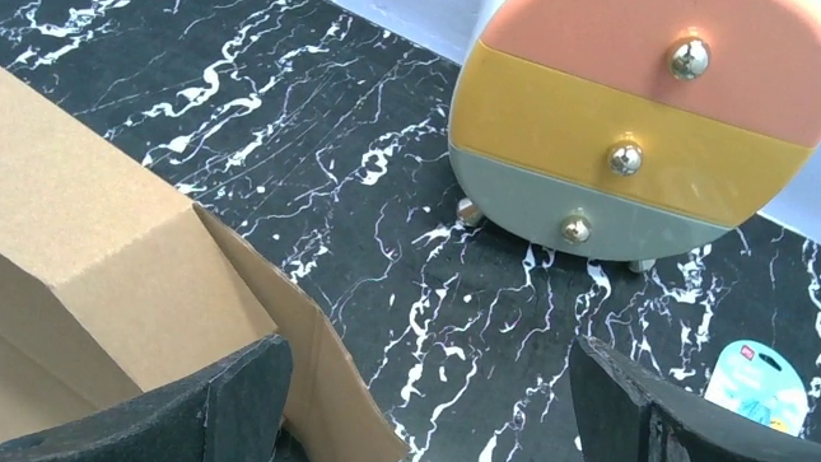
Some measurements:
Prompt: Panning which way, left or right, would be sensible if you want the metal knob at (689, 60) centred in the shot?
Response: right

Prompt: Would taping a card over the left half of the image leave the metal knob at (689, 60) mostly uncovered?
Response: yes

